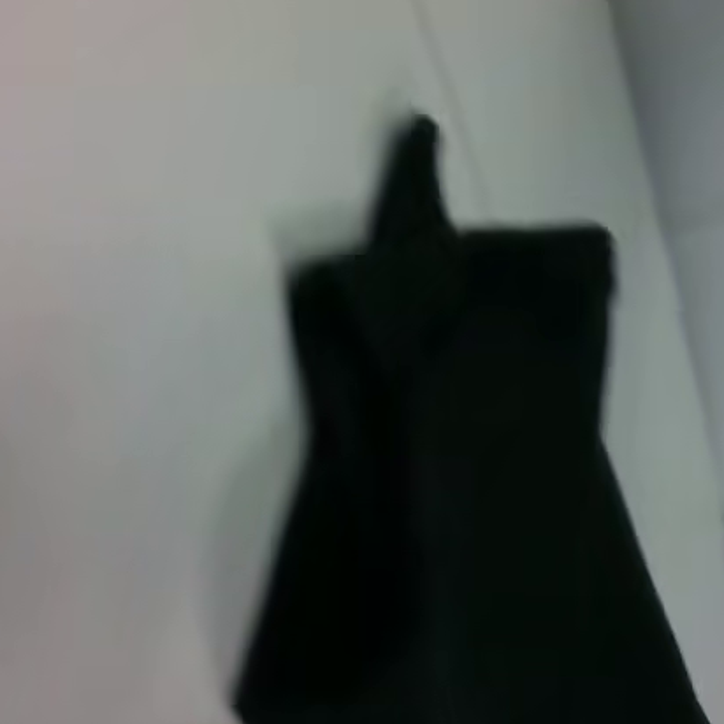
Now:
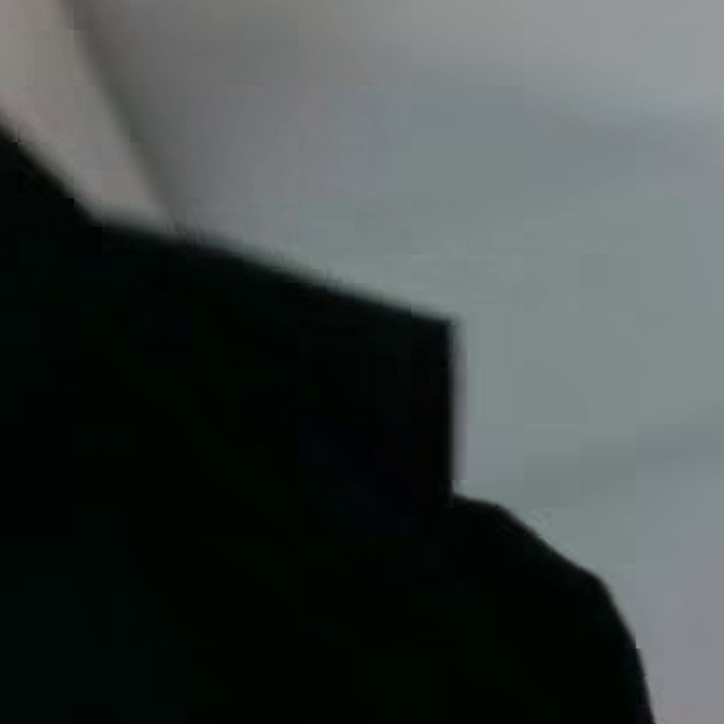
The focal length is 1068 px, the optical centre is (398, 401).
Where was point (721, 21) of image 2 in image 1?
out of view
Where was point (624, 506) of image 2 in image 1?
out of view
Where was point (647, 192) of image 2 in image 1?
out of view
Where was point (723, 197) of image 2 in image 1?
out of view
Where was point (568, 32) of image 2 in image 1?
out of view
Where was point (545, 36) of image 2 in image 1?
out of view
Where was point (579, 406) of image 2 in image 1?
out of view
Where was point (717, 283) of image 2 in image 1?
out of view
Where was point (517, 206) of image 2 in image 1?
out of view
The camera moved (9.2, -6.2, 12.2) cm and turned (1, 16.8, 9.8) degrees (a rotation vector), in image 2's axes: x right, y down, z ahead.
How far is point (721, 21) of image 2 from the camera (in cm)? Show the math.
In image 1: out of view, so can't triangulate
Estimated depth ≈ 89.8 cm
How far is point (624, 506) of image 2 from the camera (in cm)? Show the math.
In image 1: out of view, so can't triangulate
Estimated depth ≈ 113.0 cm
